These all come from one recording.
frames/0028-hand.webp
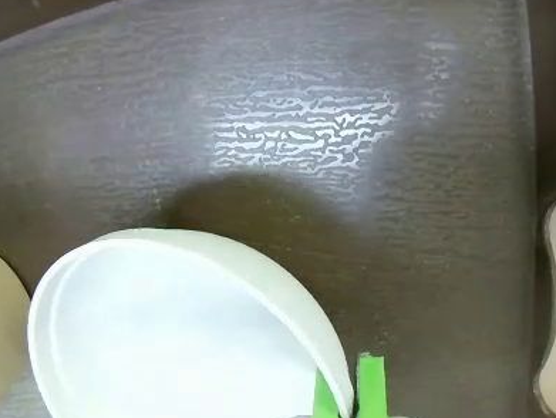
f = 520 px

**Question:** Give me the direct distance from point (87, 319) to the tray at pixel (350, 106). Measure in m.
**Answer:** 0.114

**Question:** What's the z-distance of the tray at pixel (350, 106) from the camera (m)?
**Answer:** 0.161

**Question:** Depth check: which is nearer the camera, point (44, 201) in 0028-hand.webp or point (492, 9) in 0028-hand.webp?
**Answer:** point (492, 9) in 0028-hand.webp

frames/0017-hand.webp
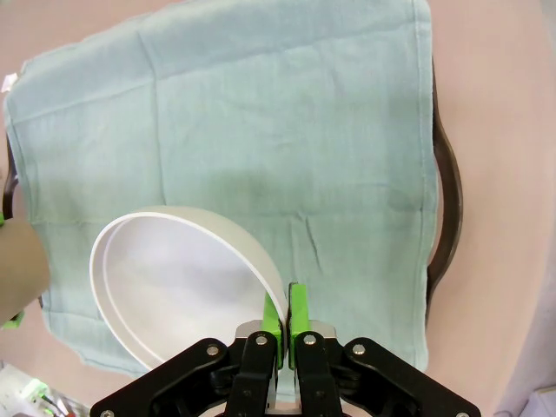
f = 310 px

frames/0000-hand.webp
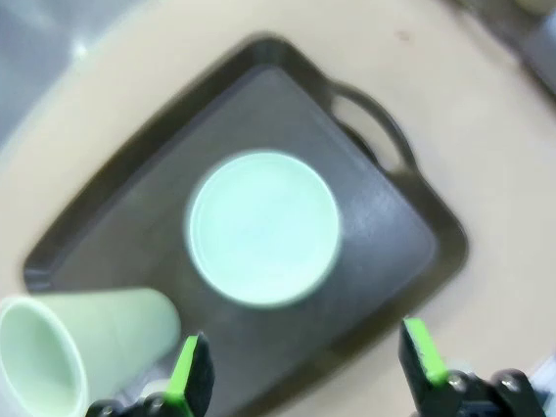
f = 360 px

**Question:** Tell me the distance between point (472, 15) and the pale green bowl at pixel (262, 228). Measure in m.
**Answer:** 0.317

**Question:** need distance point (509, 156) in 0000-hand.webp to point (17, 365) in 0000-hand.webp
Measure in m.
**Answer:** 0.443

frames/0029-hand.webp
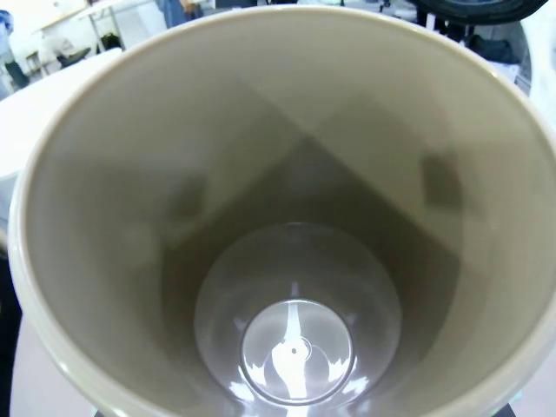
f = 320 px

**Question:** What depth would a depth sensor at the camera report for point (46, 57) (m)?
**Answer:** 2.422

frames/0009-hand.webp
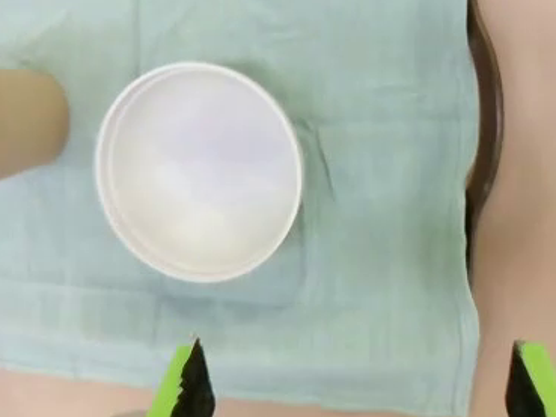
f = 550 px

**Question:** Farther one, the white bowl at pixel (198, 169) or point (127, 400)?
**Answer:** point (127, 400)

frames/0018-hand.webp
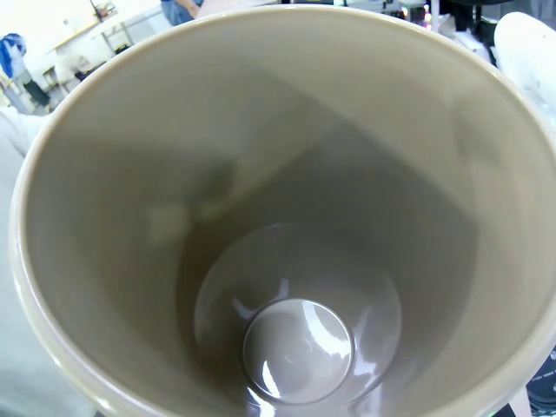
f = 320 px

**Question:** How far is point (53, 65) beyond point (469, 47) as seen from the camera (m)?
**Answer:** 1.633

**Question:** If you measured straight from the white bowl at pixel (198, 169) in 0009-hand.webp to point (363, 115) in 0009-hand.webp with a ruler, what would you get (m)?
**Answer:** 0.101

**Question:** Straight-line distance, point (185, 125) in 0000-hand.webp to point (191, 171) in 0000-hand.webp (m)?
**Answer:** 0.048

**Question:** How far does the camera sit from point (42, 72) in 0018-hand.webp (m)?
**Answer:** 3.019

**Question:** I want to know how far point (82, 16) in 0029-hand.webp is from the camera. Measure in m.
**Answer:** 2.060

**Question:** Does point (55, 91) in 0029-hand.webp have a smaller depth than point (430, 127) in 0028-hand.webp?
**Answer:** No

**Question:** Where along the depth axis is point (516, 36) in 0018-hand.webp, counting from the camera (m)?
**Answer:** 0.364

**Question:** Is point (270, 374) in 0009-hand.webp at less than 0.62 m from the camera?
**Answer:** Yes

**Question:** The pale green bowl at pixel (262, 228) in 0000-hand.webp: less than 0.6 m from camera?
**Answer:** Yes

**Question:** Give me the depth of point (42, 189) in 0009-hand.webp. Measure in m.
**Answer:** 0.368

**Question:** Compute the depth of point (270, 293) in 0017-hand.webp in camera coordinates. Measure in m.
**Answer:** 0.122

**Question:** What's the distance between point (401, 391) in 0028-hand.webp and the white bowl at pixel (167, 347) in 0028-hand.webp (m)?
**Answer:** 0.091

